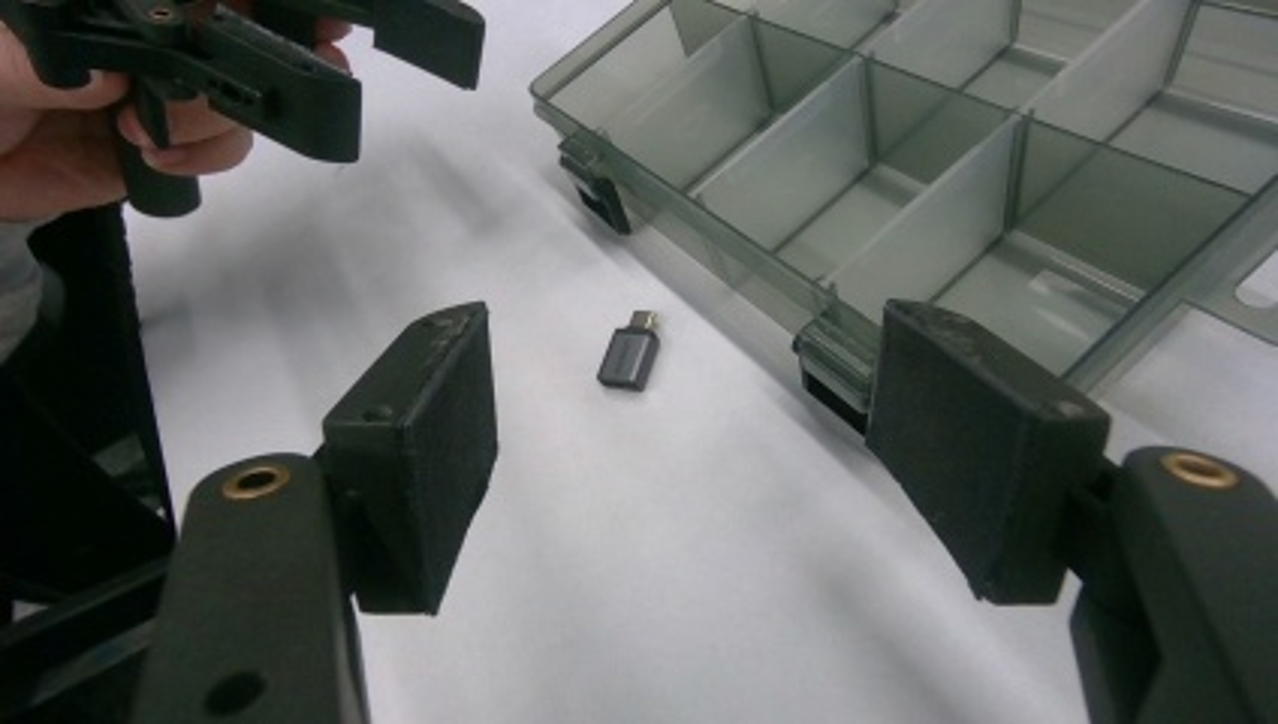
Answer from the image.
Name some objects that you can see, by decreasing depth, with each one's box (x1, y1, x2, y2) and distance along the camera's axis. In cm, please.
- black USB adapter: [597, 311, 660, 392]; 19.9 cm
- clear plastic compartment box: [534, 0, 1278, 416]; 15.3 cm

